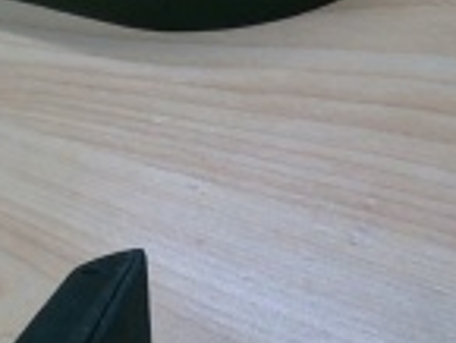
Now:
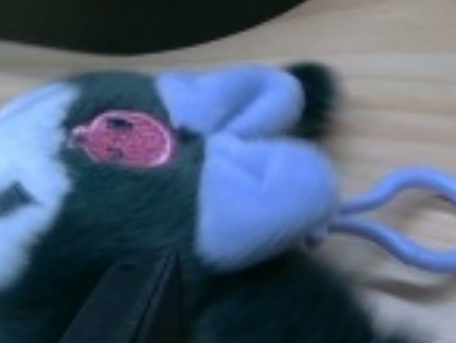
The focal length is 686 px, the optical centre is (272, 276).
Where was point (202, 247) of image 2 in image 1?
moved
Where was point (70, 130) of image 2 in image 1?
moved
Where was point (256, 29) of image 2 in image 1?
[296, 19]
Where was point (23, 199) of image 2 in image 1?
moved
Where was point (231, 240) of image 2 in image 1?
moved
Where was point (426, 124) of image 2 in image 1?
out of view
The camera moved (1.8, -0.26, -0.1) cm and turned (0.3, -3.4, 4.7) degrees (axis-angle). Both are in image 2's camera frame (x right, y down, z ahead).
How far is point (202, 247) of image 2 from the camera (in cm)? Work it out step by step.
In image 1: it moved, so can't triangulate
Depth by eye ≈ 10.1 cm
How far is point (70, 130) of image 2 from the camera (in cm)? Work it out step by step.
In image 1: it moved, so can't triangulate
Depth by eye ≈ 10.3 cm
